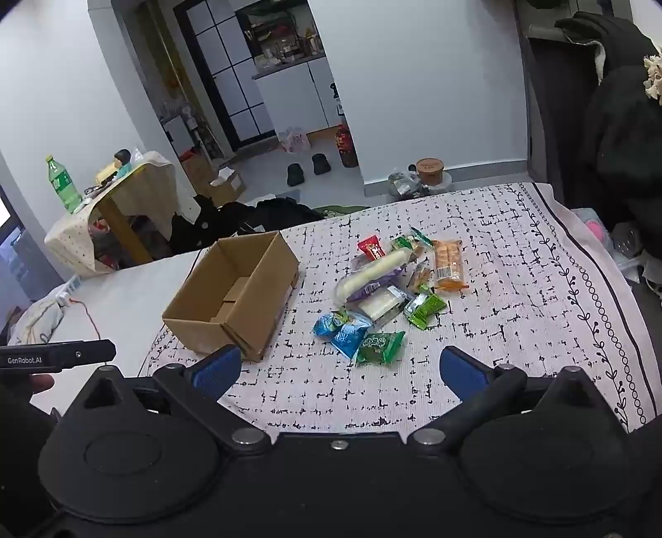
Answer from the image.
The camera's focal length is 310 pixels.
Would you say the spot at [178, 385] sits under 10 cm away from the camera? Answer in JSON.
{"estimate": true}
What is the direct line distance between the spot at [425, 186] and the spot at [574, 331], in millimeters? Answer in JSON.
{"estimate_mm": 1212}
